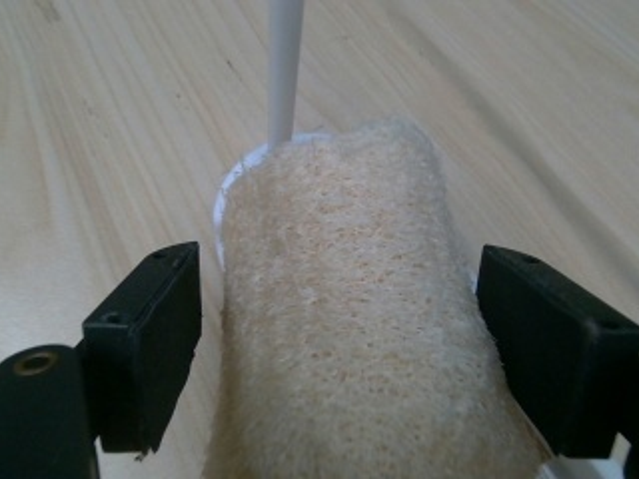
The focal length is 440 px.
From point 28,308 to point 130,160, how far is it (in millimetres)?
62

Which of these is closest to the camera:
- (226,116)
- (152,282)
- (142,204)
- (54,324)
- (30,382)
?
(30,382)

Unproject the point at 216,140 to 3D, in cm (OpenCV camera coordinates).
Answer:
(-4.0, -3.9, 16.7)

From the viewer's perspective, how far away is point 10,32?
178 millimetres

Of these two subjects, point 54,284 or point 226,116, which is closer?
point 54,284

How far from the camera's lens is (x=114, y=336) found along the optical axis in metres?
0.06

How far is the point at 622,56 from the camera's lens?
8.58 inches

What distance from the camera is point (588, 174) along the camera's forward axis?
7.29 inches

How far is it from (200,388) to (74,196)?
0.08 meters

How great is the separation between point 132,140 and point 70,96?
0.113 ft

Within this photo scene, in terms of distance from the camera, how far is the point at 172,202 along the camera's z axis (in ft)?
0.51

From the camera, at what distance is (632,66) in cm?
21.6

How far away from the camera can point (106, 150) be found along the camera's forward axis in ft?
0.52

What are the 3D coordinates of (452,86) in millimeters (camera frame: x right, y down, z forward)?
(59, -68, 197)

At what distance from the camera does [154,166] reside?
15.9 centimetres

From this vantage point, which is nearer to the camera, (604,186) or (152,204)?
(152,204)

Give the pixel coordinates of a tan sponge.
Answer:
[362, 320]

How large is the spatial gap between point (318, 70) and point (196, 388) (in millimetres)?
140
